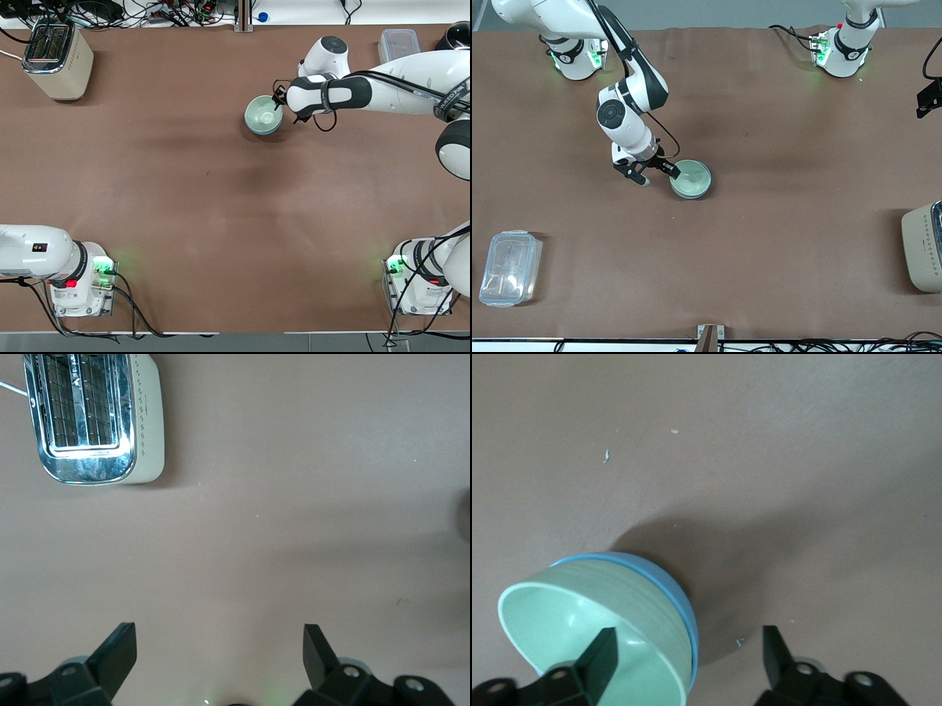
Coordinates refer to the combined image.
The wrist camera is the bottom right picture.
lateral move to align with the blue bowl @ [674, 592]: 1.1 cm left
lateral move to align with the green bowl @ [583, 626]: 8.7 cm left
